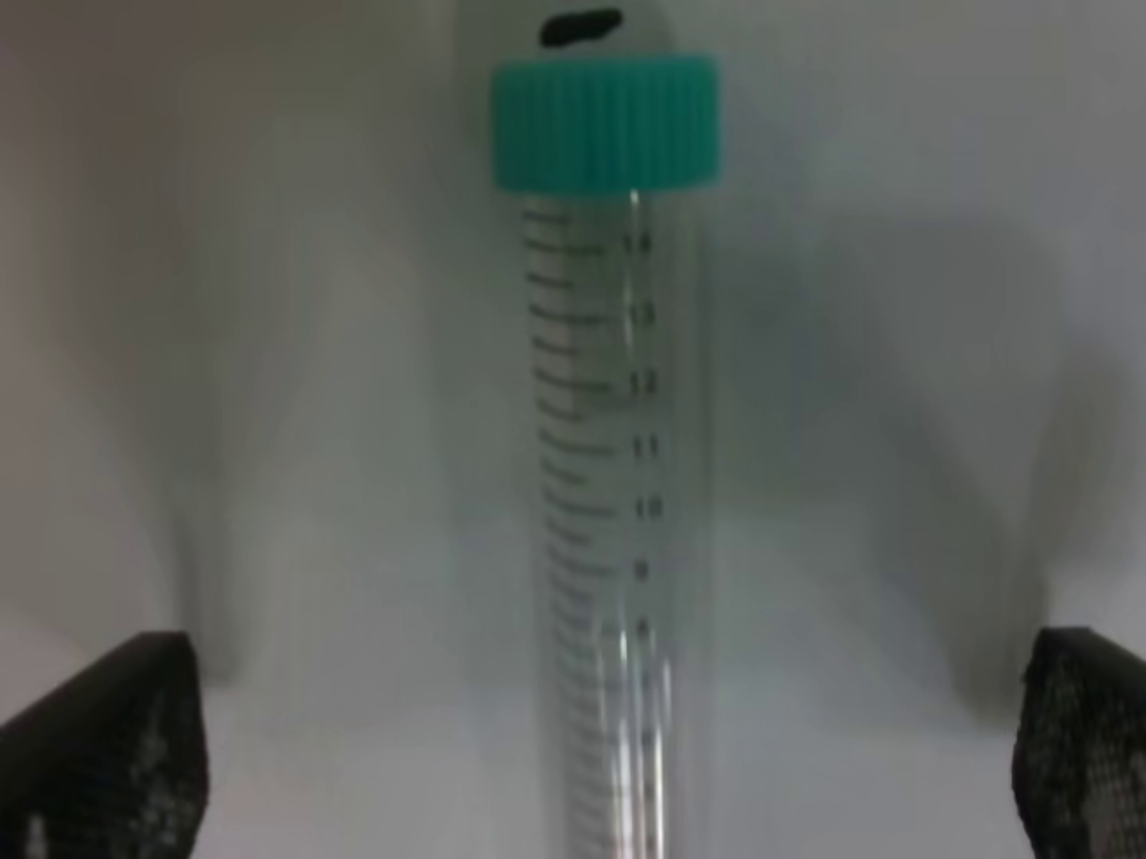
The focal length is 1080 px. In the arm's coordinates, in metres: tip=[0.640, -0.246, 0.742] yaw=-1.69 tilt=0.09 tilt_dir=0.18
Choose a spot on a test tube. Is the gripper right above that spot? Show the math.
Test tube: at (609, 503)
Spot straight below the gripper: (609, 646)
Error right in the picture ≈ 0.000 m
Error up in the picture ≈ 0.019 m
Picture right, in the arm's axes = (cos(yaw), sin(yaw)) = (cos(-1.69), sin(-1.69)) = (-0.119, -0.993)
Picture up, in the arm's axes = (-sin(yaw), cos(yaw)) = (0.993, -0.119)
Move = error right · picture right + error up · picture up = 0.000 · (-0.119, -0.993) + 0.019 · (0.993, -0.119) = (0.019, -0.002) m
Target = tip + move = (0.640, -0.246) + (0.019, -0.002) = (0.659, -0.248) m
Length of the move = √(0.019² + (-0.002)²) = 0.019 m
Lined up (within 0.02 m)? 0.019 < 0.02, so yes
